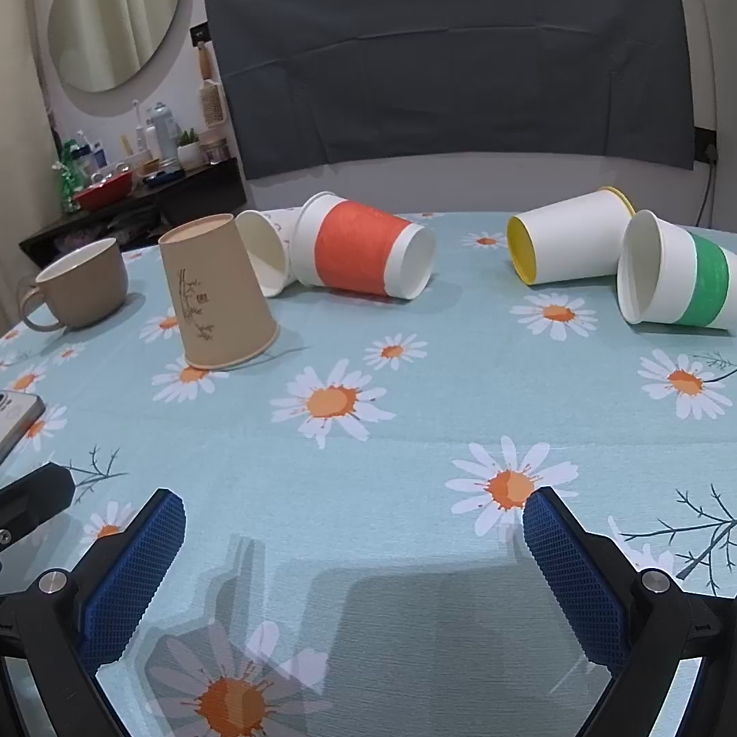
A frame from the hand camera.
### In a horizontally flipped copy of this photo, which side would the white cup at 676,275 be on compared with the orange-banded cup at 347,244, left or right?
Left.

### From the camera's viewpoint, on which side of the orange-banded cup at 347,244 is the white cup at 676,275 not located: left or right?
Left.

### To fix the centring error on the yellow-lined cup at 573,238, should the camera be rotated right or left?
Right.

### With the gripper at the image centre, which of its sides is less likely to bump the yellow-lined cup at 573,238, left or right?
Left.

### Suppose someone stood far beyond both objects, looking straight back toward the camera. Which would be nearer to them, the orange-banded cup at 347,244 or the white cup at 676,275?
The orange-banded cup.

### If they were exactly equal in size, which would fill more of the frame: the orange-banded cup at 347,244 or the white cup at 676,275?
The white cup.

